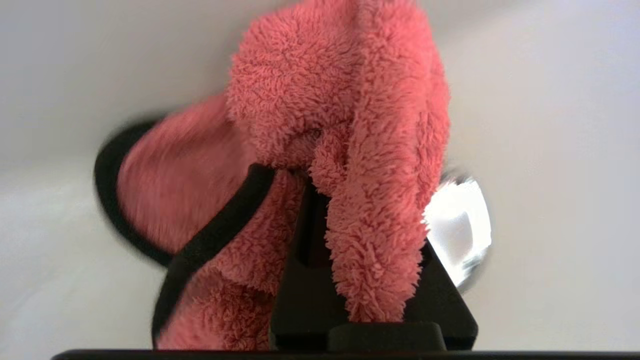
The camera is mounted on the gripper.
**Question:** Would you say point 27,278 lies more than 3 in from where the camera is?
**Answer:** Yes.

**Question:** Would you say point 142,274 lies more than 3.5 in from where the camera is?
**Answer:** Yes.

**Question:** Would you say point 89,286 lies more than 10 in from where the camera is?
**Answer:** No.

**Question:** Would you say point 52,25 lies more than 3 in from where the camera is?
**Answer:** Yes.

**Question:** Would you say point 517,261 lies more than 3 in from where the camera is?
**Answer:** Yes.

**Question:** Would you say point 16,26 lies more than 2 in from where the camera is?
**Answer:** Yes.

